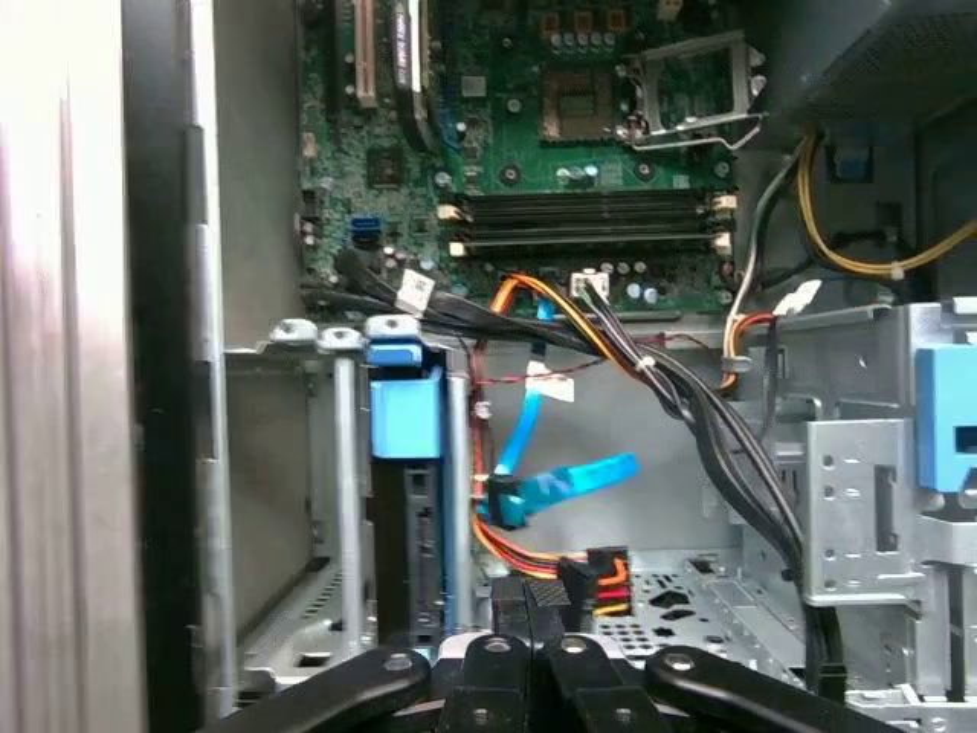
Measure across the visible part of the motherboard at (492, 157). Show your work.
Physical span ≈ 24.2 cm
Edge pixels: (303, 155), (734, 160)
Apparent span = √((734 - 303)² + (160 - 155)²) = 431 px
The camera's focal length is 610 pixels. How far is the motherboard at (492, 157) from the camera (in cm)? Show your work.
Depth = focal length · physical span / apparent span = 610 · 24.2 / 431 = 34.3 cm
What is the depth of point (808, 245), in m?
0.313
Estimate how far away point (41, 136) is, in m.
0.371
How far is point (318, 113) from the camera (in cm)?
34.4
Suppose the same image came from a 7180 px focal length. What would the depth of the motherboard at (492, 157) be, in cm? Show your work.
Depth = focal length · physical span / apparent span = 7180 · 24.2 / 431 = 403.1 cm
